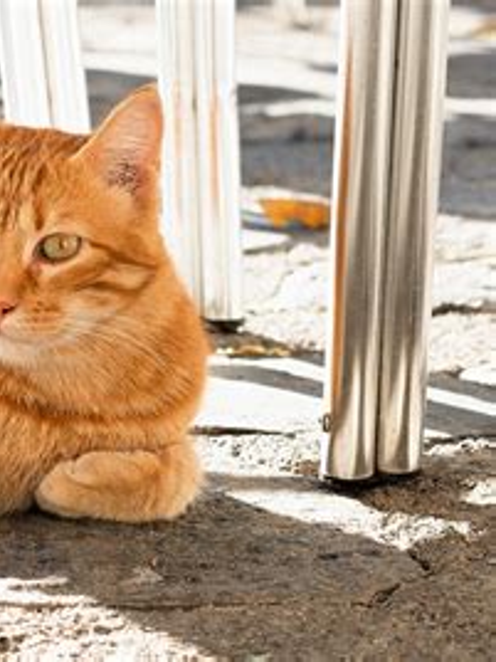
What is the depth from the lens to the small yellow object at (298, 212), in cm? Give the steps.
Edge pixels: (260, 210), (330, 213)
Real span parallel to the image plane: about 3.7 cm
Span in the image = sqrt((330 - 260)^2 + (213 - 210)^2) = 70 px
Focal length: about 5200 px
Distance from the camera = focal length * real span / span in the image = 5200 * 3.7 / 70 = 274.9 cm
